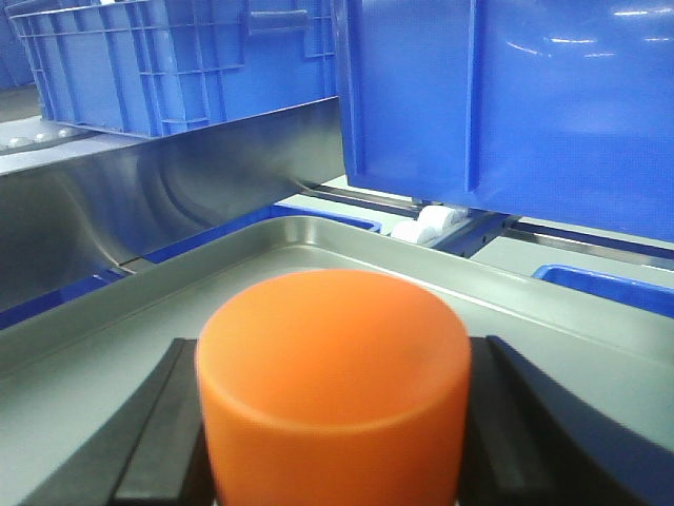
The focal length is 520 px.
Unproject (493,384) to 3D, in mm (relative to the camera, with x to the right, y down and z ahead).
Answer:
(27, 26, 92)

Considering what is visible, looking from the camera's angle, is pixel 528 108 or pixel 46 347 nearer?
pixel 46 347

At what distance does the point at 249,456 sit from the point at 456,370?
32 millimetres

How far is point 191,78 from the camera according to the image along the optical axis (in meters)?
0.59

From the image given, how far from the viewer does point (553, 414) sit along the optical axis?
7.8cm

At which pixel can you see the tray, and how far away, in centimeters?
(158, 317), 27.3 centimeters

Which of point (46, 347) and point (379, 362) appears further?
point (46, 347)

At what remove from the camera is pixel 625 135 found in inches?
12.76

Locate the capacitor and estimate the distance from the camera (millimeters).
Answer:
[332,380], 75 millimeters

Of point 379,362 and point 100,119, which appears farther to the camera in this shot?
point 100,119

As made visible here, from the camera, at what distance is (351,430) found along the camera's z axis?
69mm

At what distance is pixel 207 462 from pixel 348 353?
0.091ft

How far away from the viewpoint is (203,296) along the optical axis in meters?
0.29

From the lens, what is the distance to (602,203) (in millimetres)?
347

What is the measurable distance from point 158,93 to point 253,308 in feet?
1.91

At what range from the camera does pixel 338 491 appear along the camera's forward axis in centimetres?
7.1

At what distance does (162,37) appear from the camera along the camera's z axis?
1.857 feet

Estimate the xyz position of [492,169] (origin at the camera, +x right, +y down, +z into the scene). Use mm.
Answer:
(113, -49, 382)
